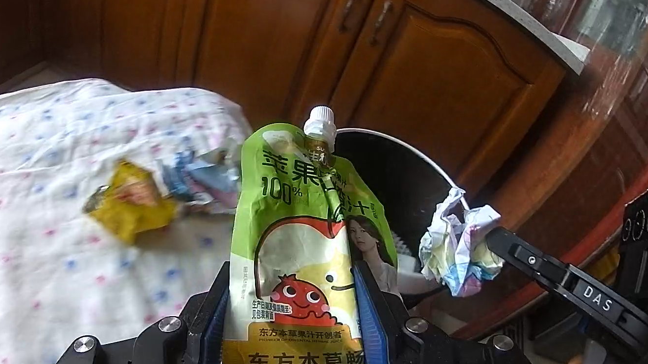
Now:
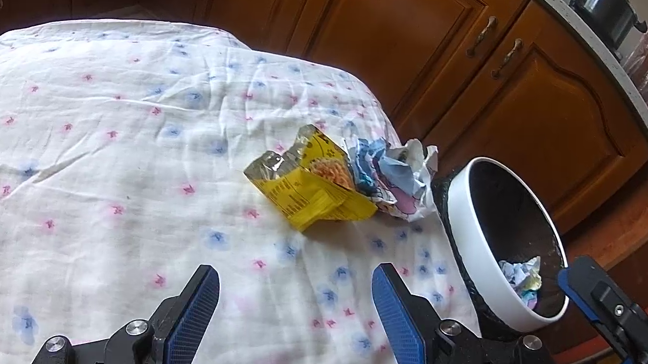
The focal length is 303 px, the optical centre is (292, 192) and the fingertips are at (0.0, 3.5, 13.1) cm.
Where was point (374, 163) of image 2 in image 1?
[187, 171]
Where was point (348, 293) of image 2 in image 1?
[177, 290]
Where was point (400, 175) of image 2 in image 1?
[209, 176]
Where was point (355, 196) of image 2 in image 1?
[148, 208]
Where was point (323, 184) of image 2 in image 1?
[122, 205]
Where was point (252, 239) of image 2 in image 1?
[96, 260]
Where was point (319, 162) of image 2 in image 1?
[121, 188]
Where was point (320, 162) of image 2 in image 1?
[122, 187]
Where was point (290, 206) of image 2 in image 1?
[113, 227]
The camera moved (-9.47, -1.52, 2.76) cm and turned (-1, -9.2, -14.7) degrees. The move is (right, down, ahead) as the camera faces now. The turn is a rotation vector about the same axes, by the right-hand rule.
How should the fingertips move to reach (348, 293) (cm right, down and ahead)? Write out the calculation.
In image 1: (177, 290)
Lens distortion: too large to triangulate
Depth ≈ 17.2 cm
Right of the camera ≈ 3.4 cm
Down from the camera ≈ 6.1 cm
From the fingertips = (right, down, depth) − fingertips = (3.4, 6.1, 17.2) − (0.0, 3.5, 13.1) = (3.4, 2.6, 4.1) cm
Between the fingers? no
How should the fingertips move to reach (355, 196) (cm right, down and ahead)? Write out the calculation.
In image 1: (148, 208)
Lens distortion: too large to triangulate
Depth ≈ 16.0 cm
Right of the camera = (x − centre x) × depth / focal length = (355 − 292) × 16.0 / 303 = 3.3 cm
Down from the camera = (y − centre y) × depth / focal length = (196 − 192) × 16.0 / 303 = 0.2 cm
From the fingertips = (right, down, depth) − fingertips = (3.3, 0.2, 16.0) − (0.0, 3.5, 13.1) = (3.3, -3.3, 2.9) cm
Between the fingers? no
